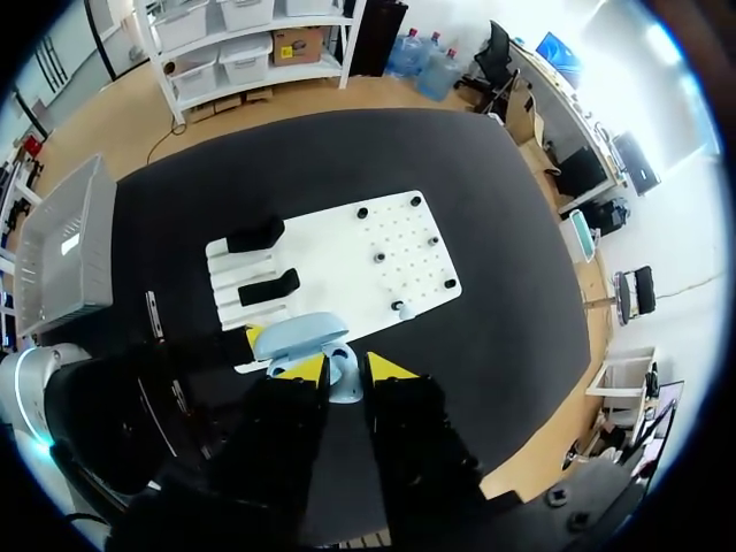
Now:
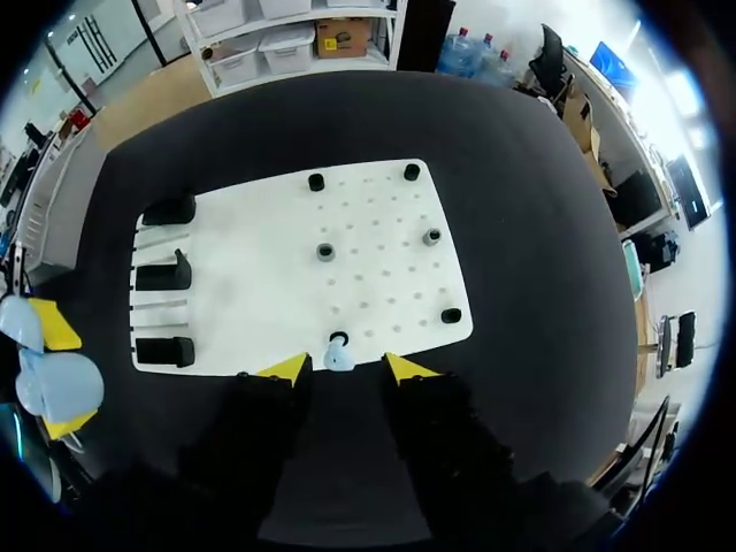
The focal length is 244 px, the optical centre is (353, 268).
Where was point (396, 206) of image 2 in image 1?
[409, 224]
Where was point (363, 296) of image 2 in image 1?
[403, 279]
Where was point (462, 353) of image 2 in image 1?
[458, 305]
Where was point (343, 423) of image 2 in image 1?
[405, 357]
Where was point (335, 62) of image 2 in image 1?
[290, 69]
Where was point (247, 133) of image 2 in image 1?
[290, 172]
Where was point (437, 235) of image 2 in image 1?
[437, 240]
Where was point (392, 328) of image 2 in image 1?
[421, 295]
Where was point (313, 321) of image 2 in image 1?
[379, 298]
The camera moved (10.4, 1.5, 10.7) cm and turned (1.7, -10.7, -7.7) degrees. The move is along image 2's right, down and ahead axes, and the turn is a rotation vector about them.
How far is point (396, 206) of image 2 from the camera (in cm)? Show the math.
In image 1: (409, 224)
Lens distortion: small
With the camera's turn undone = (409, 224) rotated by (-1.7, 10.7, 7.7) degrees = (465, 240)
Disparity in x = 465 - 396 = 69 px
Pixels from centre = 465 - 353 = 112 px
Depth = (focal length · move right - pixels from centre · move ahead) / disparity = (244 · 10.4 - 112 · 10.7) / 69 = (2537.6 - 1198.4) / 69 = 1339.2 / 69 = 19.4 cm
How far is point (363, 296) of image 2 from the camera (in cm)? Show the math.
In image 1: (403, 279)
Lens distortion: small
With the camera's turn undone = (403, 279) rotated by (-1.7, 10.7, 7.7) degrees = (450, 297)
Disparity in x = 450 - 363 = 87 px
Pixels from centre = 450 - 353 = 97 px
Depth = (focal length · move right - pixels from centre · move ahead) / disparity = (244 · 10.4 - 97 · 10.7) / 87 = (2537.6 - 1037.9) / 87 = 1499.7 / 87 = 17.2 cm
